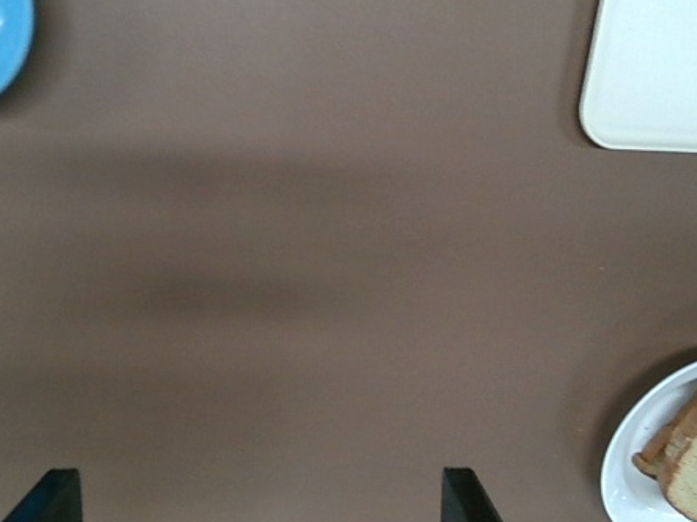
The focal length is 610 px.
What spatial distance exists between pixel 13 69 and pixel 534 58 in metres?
0.363

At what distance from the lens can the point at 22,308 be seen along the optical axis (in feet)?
1.475

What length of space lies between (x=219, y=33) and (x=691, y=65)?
36.7cm

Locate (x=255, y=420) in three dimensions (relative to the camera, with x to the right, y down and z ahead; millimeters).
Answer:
(-81, 138, 524)

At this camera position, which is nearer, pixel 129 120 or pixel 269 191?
pixel 129 120

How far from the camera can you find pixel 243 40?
41.8 cm

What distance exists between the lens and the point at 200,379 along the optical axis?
19.68 inches

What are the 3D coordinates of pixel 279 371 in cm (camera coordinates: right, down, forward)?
(-5.9, 9.3, 51.2)

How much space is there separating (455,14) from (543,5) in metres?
0.068

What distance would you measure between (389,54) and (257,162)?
0.408ft

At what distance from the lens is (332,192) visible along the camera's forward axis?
0.469 metres

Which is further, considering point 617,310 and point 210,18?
point 617,310

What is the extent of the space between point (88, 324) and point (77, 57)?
201mm

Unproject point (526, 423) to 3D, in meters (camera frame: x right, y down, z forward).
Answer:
(0.164, 0.152, 0.583)

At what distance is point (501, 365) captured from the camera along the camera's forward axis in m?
0.555

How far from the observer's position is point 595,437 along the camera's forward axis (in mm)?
606

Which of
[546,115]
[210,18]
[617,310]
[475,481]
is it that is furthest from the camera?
[617,310]

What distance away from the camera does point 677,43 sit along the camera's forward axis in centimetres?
48.5

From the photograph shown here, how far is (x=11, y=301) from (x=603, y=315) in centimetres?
49.6

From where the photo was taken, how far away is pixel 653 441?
0.606 m

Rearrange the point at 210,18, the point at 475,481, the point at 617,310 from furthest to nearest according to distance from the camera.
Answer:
1. the point at 617,310
2. the point at 210,18
3. the point at 475,481

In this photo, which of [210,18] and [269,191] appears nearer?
[210,18]

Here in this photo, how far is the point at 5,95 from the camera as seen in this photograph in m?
0.398
